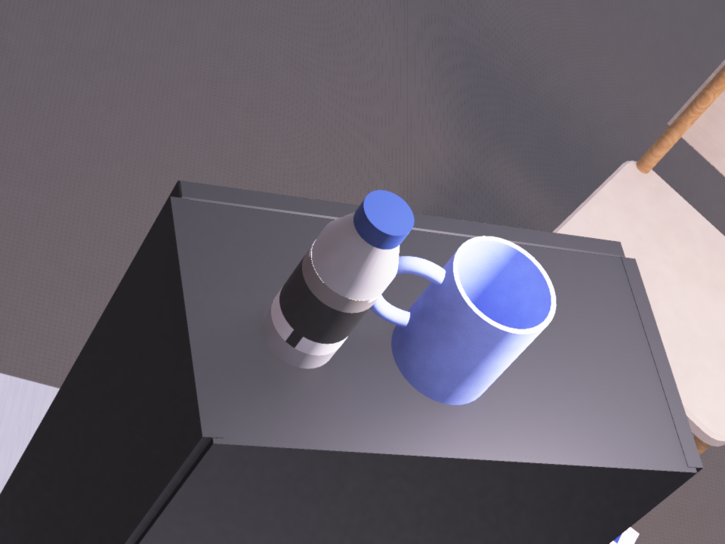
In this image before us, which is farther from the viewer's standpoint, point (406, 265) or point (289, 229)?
point (289, 229)

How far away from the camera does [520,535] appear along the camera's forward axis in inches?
40.81

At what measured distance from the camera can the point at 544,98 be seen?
11.723 ft

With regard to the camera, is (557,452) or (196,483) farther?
(557,452)

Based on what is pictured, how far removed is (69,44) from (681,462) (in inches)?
88.11

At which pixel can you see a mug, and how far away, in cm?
[455,331], 89.7 cm

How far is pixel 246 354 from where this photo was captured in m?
0.899

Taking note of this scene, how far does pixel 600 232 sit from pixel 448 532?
5.614 ft

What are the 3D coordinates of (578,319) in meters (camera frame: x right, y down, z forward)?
(0.142, 0.032, 1.034)

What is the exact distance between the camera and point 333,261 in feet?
2.779

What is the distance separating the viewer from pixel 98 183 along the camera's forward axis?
2.863 meters

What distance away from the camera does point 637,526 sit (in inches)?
116.38

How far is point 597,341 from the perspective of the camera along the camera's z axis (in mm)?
1031

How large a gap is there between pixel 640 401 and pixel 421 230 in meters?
0.179

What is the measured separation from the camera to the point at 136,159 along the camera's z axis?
115.58 inches

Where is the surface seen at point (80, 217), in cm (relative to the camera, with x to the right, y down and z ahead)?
(-50.2, -9.8, 280.0)

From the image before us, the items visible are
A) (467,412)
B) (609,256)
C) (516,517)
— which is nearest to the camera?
(467,412)

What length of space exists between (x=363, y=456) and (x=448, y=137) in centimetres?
249.3
